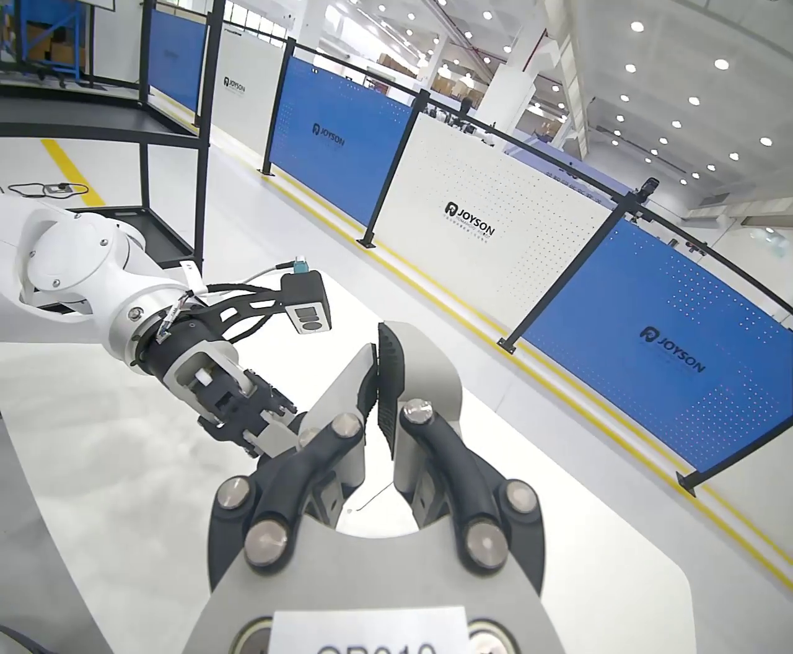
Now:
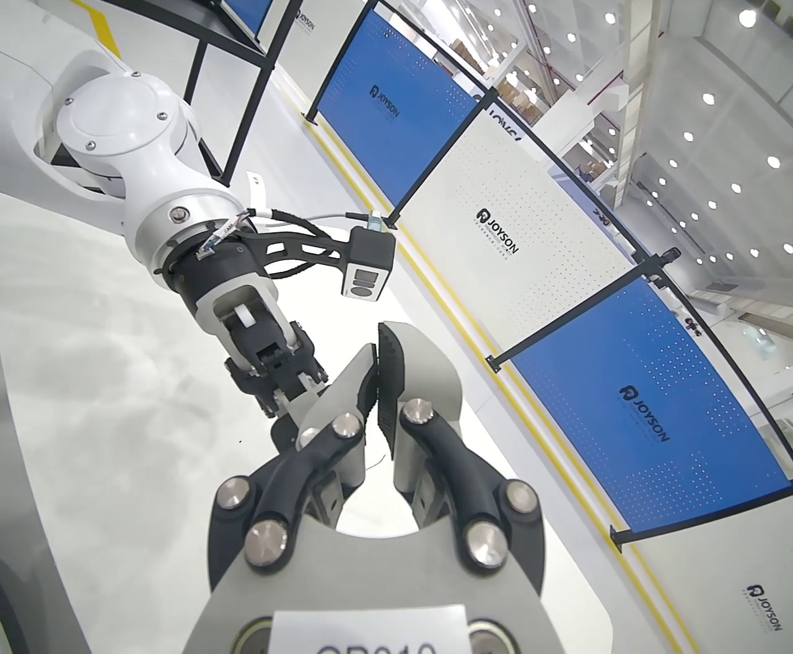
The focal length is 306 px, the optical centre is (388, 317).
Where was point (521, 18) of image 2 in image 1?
[435, 14]
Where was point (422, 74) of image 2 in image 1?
[357, 98]
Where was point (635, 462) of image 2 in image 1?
[680, 400]
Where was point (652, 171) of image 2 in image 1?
[607, 111]
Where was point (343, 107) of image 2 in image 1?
[293, 151]
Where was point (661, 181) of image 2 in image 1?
[619, 118]
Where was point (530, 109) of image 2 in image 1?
[471, 94]
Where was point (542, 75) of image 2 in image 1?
[471, 59]
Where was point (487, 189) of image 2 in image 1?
[447, 183]
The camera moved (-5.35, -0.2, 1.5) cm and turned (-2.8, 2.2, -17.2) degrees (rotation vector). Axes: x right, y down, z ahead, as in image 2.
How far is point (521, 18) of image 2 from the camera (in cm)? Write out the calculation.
Match in image 1: (435, 14)
Lens distortion: too large to triangulate
Depth by eye ≈ 413.0 cm
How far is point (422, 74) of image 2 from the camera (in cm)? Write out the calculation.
Match in image 1: (357, 98)
Lens distortion: too large to triangulate
Depth by eye ≈ 162.7 cm
